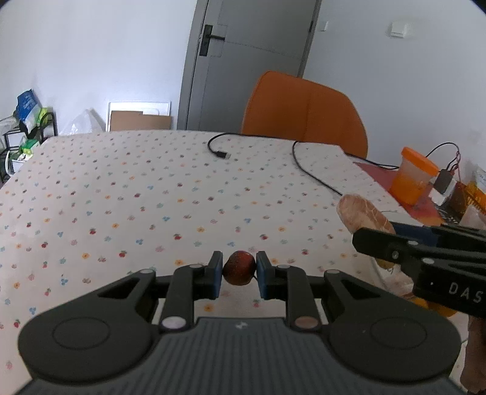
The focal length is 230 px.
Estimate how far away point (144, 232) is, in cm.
21.2
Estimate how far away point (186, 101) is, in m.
1.490
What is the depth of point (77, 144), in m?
0.331
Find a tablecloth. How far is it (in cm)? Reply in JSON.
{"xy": [121, 197], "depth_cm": 24.4}
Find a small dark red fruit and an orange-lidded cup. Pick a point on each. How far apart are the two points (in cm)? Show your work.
Small dark red fruit: pixel (239, 267), depth ≈ 13.3 cm
Orange-lidded cup: pixel (413, 176), depth ≈ 39.0 cm
Offset across the image ≈ 39.2 cm
Depth offset = 39.0 − 13.3 = 25.7 cm
Total distance = √(offset across the image² + depth offset²) = √(39.2² + 25.7²) = 46.9 cm
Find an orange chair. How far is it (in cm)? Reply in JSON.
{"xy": [304, 112], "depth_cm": 71.4}
